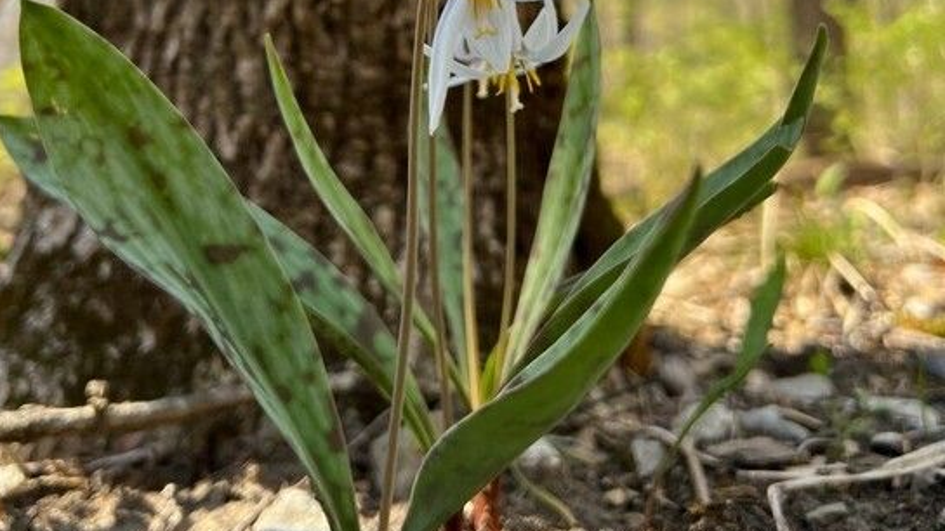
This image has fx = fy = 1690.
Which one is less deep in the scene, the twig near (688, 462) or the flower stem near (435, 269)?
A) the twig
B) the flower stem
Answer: B)
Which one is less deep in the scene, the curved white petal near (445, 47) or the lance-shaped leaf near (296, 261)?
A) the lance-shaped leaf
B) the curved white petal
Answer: B)
